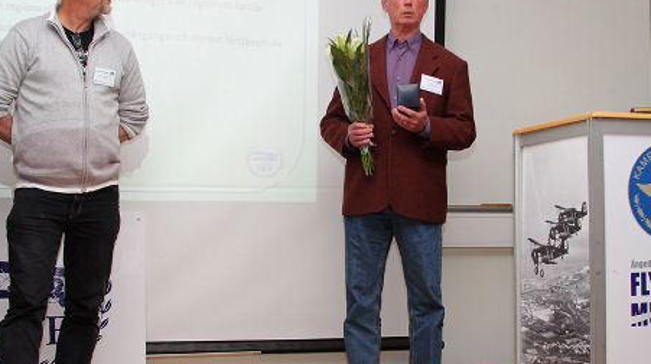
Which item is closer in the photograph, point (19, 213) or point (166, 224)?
point (19, 213)

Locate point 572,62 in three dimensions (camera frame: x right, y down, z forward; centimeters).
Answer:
(130, -63, 419)

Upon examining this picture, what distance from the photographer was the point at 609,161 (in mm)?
2332

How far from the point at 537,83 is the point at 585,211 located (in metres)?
1.88

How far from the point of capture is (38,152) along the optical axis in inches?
103

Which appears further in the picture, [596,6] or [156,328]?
[596,6]

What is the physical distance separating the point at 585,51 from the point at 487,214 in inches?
43.0

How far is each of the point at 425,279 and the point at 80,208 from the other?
129 cm

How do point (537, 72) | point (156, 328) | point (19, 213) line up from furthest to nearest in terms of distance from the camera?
point (537, 72) > point (156, 328) > point (19, 213)

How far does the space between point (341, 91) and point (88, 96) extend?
92cm

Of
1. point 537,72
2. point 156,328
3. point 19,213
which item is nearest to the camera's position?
point 19,213

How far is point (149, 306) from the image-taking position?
132 inches

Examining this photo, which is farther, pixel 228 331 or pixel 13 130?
pixel 228 331

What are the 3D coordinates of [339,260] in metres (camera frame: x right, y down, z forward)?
(0.06, 0.36, 3.60)

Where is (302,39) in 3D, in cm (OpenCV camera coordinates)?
(-11, -65, 359)

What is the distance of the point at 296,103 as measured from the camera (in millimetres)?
3575

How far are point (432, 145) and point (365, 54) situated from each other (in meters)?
0.41

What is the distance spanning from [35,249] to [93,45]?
74 centimetres

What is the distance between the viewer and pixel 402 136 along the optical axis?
2.98 m

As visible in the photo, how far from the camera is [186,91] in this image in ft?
11.3

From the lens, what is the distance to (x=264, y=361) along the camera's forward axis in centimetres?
353

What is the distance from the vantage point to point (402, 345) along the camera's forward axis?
3628 mm

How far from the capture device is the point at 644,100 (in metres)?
4.31
